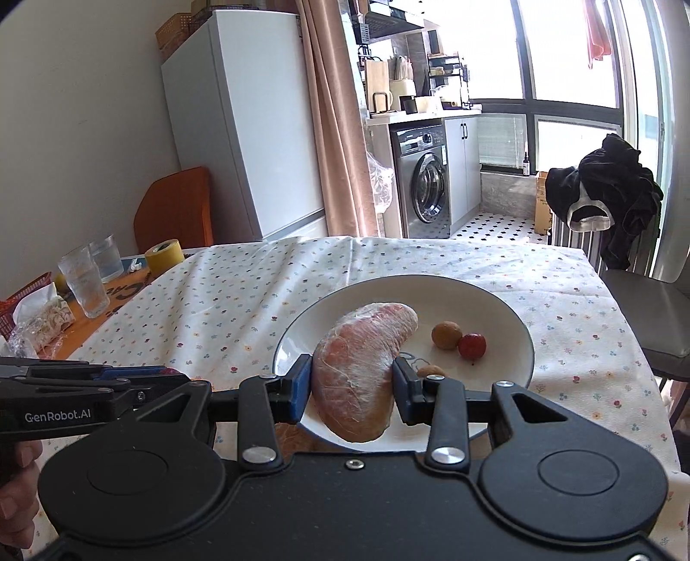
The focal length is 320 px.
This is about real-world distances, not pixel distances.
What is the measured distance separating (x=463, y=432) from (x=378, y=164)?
168.2cm

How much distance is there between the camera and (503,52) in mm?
1915

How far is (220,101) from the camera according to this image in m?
0.888

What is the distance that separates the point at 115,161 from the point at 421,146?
1.608 m

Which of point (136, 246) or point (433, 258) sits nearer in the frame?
point (433, 258)

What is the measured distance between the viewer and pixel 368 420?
0.360ft

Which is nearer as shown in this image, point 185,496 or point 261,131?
point 185,496

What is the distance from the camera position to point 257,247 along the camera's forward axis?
59.0 centimetres

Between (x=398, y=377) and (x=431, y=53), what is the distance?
3055mm

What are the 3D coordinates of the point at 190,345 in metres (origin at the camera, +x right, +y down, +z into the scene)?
(-0.190, 0.070, 0.333)

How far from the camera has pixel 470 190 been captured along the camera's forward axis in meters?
2.411

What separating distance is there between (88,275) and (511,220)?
2738 mm

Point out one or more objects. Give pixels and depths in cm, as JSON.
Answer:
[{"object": "plastic-wrapped pomelo segment", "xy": [362, 367], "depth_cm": 12.1}, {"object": "yellow tape roll", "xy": [164, 261], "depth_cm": 55.1}, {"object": "brown fruit", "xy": [446, 335], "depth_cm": 26.9}, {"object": "small red fruit", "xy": [471, 345], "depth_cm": 25.0}, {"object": "plate", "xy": [509, 319], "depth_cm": 25.1}]

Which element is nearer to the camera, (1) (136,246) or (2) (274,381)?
(2) (274,381)

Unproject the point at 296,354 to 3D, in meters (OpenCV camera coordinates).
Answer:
(-0.051, 0.059, 0.270)

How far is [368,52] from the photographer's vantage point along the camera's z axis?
54.82 inches

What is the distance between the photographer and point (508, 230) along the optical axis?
2.255 m

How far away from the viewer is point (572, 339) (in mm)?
256
